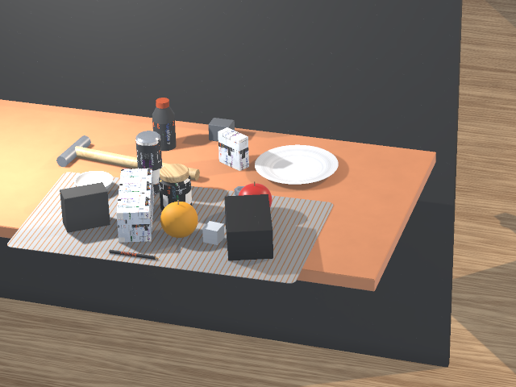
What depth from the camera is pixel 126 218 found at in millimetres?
3430

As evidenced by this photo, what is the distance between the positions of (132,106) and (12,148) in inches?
17.13

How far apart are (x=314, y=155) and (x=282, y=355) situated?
2.512 ft

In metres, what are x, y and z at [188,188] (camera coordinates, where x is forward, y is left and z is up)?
(3.529, 0.147, 0.011)

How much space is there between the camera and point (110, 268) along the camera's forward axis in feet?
14.574

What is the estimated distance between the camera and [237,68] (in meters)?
4.035

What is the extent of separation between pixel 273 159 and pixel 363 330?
28.63 inches

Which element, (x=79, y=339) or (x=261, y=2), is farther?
(x=79, y=339)

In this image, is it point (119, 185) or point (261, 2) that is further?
point (261, 2)

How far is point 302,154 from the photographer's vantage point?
376.3 centimetres

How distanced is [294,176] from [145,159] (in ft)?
1.104

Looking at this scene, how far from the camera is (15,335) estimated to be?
443.9 cm

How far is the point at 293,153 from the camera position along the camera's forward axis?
376.6 centimetres

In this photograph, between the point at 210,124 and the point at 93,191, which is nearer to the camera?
the point at 93,191

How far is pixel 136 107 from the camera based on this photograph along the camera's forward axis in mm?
4177

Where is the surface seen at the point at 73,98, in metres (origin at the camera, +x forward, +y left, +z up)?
(4.222, 0.463, 0.238)

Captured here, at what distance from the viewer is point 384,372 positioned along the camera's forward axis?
4251 mm
